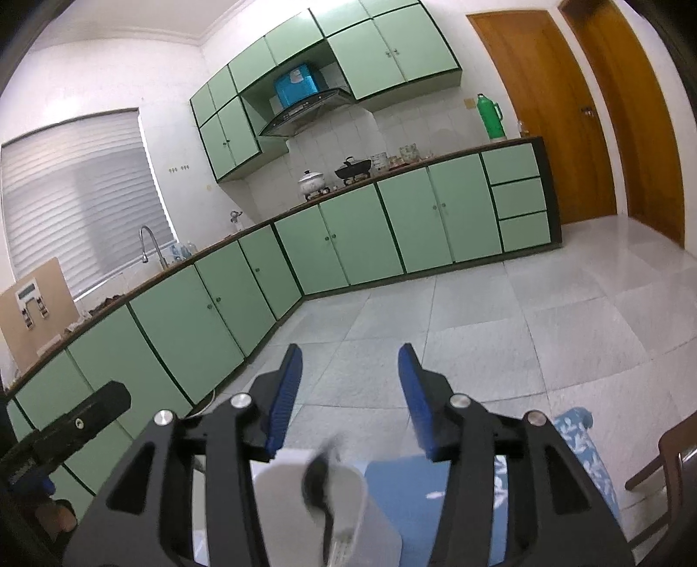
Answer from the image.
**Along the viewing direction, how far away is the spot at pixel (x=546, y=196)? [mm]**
1322 mm

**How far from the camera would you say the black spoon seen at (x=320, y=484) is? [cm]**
11.5 cm

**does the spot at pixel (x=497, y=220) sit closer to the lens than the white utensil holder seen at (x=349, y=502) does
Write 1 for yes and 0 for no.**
0

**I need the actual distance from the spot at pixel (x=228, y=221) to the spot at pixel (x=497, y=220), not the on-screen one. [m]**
2.339 m

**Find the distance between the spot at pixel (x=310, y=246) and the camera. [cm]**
213.5 cm

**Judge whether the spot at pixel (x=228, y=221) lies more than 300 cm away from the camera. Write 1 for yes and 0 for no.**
0

